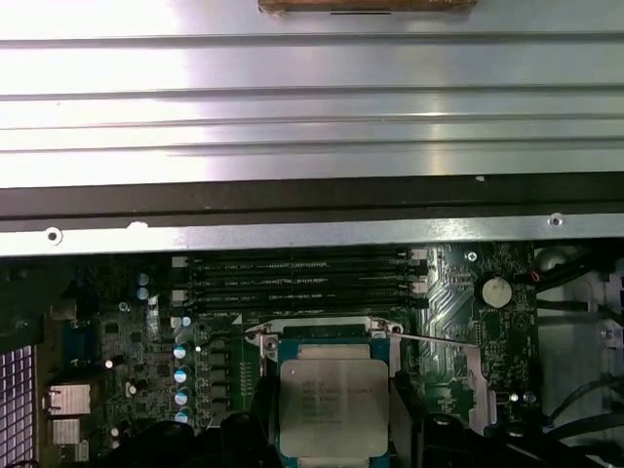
Estimate how far the cpu seen at [331, 404] lies from the spot at [237, 373] in the physical scene.
(A) 288 mm
(B) 182 mm
(C) 457 mm
(D) 115 mm

D

Find the distance between the spot at [259, 40] and the camera.
(A) 399 mm
(B) 277 mm
(C) 192 mm

B

If you measured straight from the spot at [32, 225] to the spot at [72, 16] with a ruler, what would you get?
(A) 555 mm
(B) 373 mm
(C) 251 mm
(D) 826 mm

C

